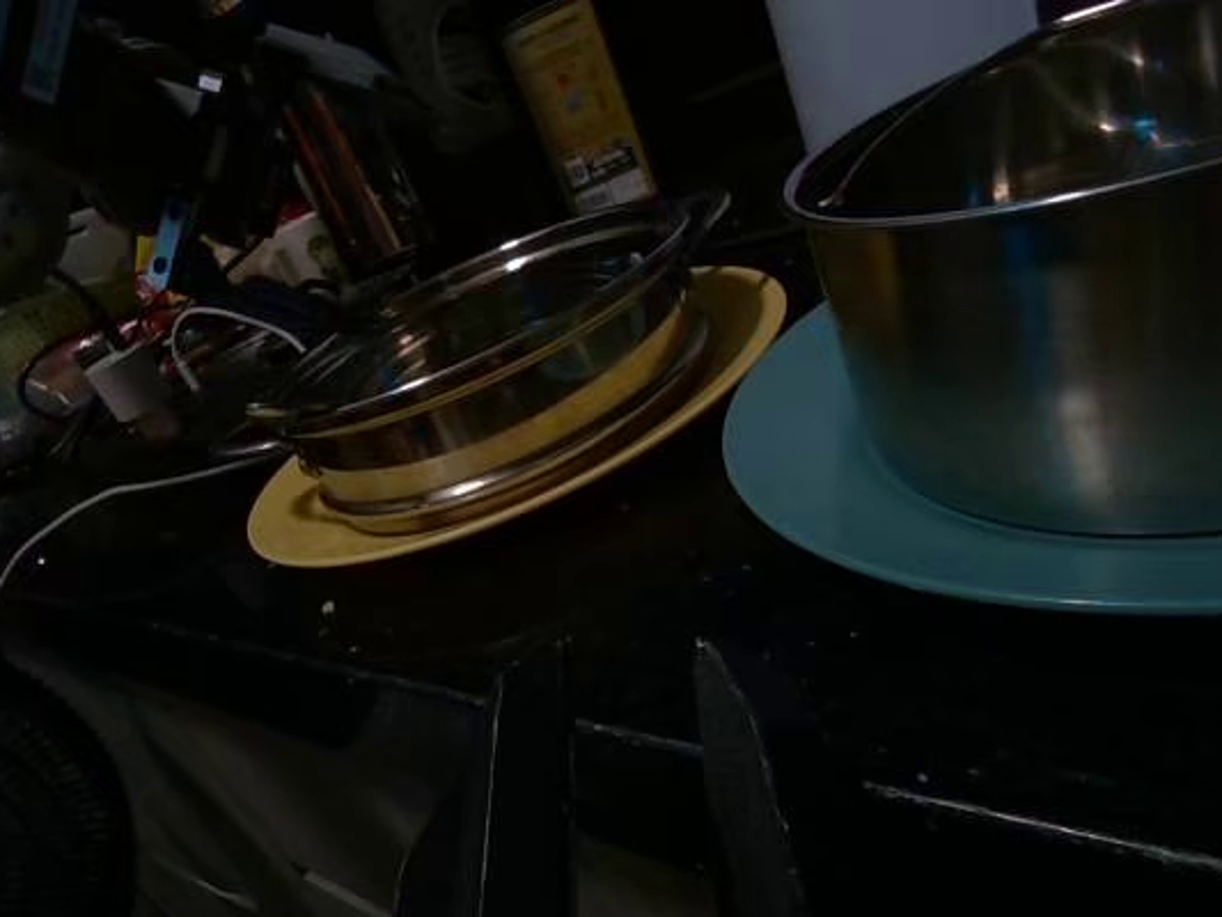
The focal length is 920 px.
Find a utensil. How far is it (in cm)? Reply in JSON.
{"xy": [528, 354], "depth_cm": 26.8}
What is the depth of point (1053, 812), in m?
0.135
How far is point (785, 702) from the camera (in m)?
0.086
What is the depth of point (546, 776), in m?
0.078
